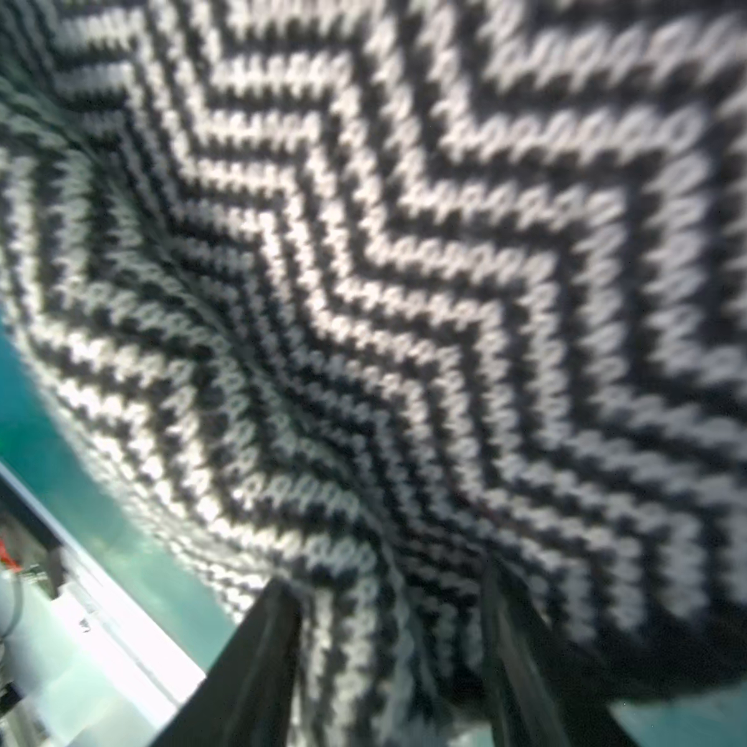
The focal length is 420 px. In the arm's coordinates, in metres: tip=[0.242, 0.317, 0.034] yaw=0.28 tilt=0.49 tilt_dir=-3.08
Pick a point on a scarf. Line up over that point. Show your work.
Scarf: at (430, 292)
Where the gripper would land: (403, 597)
Error right in the picture ~ 0.000 m
Error up in the picture ~ 0.064 m
Picture right, in the arm's axes = (cos(yaw), sin(yaw)) = (cos(0.28), sin(0.28)) = (0.961, 0.276)
Picture up, in the arm's axes = (-sin(yaw), cos(yaw)) = (-0.276, 0.961)
Move = error right * picture right + error up * picture up = 0.000 * (0.961, 0.276) + 0.064 * (-0.276, 0.961) = (-0.018, 0.062) m
Goal = tip + move = (0.242, 0.317) + (-0.018, 0.062) = (0.224, 0.379) m
Distance to move = sqrt((-0.018)**2 + 0.062**2) = 0.065 m
Lined up before the move (within 0.02 m)? 0.065 >= 0.02, so no
